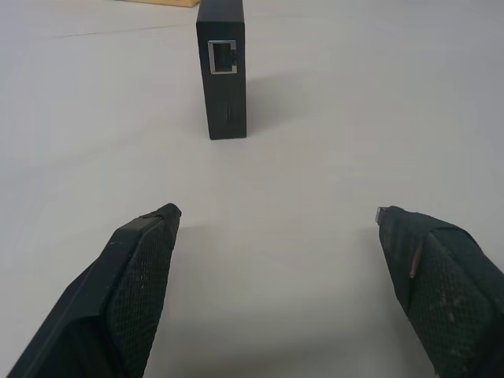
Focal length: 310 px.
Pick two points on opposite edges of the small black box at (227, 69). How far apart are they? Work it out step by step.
Real size ≈ 1.9 cm
Endpoints: (201, 69), (245, 69)
Apparent size = 245 - 201 = 44 px
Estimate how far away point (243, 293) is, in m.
0.097
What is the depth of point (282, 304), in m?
0.095
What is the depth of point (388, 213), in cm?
9.0
